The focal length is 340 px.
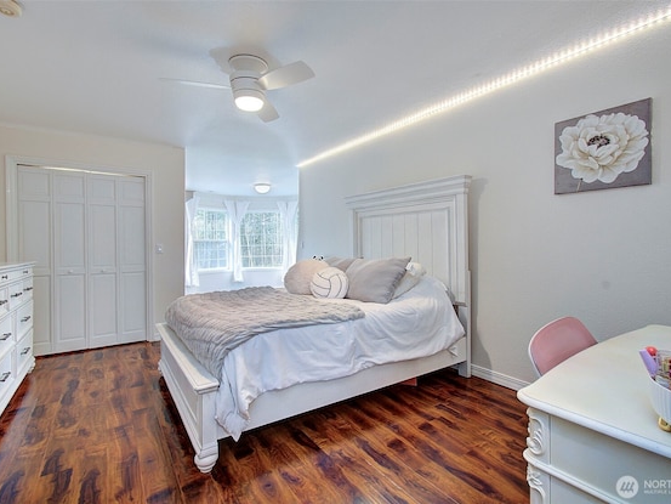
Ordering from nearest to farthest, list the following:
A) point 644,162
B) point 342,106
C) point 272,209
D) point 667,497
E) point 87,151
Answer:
point 667,497 → point 644,162 → point 342,106 → point 87,151 → point 272,209

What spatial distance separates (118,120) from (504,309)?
3.97 m

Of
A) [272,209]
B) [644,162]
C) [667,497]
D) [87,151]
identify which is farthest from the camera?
[272,209]

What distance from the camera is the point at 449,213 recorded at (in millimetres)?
2978

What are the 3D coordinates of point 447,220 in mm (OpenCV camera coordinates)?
(986, -277, 3006)

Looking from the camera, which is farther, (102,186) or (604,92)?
(102,186)

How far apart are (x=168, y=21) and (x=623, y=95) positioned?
270cm

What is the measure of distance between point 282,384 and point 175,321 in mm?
1137

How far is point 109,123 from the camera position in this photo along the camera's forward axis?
3437mm

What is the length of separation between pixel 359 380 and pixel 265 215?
6732mm

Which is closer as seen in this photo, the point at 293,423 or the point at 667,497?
the point at 667,497

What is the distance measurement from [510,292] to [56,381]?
3846 millimetres

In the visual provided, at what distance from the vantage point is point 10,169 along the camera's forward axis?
3.47 meters

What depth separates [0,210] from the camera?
3416 mm

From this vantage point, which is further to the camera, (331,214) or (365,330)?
(331,214)

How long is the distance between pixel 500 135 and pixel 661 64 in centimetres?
97

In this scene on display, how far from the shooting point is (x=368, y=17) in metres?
1.85

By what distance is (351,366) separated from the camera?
2.20 metres

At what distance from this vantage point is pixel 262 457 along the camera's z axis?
1.85 m

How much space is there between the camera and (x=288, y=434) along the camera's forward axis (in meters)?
2.08

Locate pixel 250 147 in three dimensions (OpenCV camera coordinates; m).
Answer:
(-1.08, -1.32, 4.33)

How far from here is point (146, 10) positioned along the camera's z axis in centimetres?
177

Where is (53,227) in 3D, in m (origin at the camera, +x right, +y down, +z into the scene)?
(-3.06, -0.26, 3.71)
